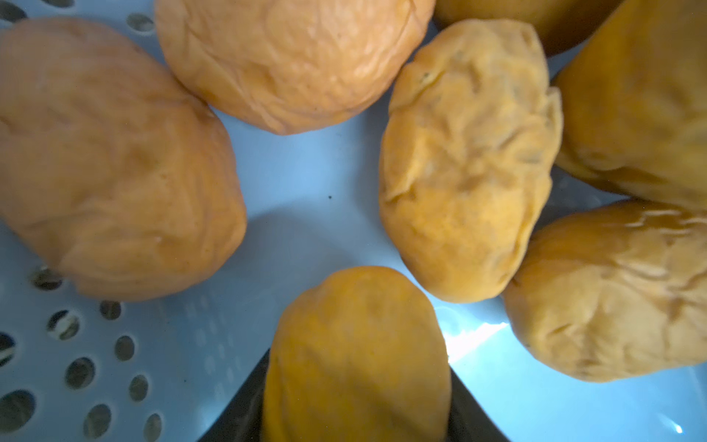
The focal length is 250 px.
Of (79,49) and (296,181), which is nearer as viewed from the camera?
(79,49)

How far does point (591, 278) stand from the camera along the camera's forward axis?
76 millimetres

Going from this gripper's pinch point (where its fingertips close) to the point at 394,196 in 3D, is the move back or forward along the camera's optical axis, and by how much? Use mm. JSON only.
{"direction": "back", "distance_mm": 18}

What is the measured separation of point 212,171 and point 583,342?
12.2 cm

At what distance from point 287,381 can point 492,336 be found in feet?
0.339

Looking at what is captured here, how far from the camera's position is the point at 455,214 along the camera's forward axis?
71mm

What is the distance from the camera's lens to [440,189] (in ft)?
0.235

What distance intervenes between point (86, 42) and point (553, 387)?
0.695 feet

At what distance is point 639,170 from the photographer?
72 millimetres

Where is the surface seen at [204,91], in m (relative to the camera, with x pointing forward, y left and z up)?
(0.070, 0.041, 0.034)

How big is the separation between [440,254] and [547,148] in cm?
4.0

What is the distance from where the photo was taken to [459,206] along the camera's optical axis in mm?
70

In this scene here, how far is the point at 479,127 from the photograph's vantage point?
6.9cm

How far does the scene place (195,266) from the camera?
2.85 inches

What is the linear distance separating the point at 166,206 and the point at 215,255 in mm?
21

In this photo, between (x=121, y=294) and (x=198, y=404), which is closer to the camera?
(x=121, y=294)

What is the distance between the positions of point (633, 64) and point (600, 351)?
75mm

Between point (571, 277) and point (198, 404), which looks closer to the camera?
point (571, 277)

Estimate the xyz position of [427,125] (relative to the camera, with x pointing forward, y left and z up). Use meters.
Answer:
(0.071, -0.022, 0.025)

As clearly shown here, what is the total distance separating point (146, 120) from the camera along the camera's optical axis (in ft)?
0.200

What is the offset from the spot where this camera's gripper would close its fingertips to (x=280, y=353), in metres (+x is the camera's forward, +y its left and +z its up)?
(-0.028, 0.019, 0.017)

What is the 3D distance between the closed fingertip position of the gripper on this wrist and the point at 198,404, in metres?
0.070

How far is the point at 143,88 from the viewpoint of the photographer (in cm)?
6.3

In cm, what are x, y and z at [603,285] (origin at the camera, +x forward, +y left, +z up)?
(7.4, -7.6, -1.8)

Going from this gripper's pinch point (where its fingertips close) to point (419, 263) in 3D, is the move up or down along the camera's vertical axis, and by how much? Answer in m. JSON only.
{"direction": "up", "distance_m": 0.037}
